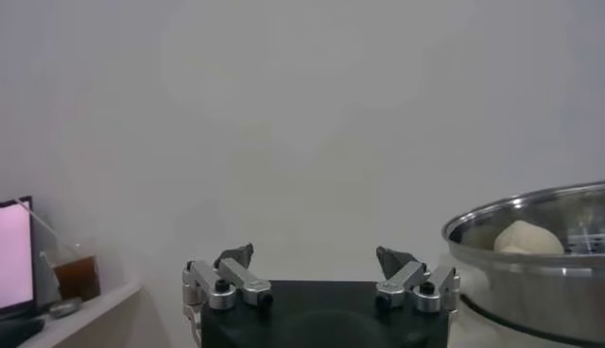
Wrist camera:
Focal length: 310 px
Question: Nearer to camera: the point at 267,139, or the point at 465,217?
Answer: the point at 465,217

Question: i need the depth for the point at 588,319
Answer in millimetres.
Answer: approx. 241 millimetres

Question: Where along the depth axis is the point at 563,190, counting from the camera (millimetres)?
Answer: approx. 445 millimetres

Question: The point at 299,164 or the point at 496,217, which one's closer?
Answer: the point at 496,217

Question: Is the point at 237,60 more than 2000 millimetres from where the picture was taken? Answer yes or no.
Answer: no

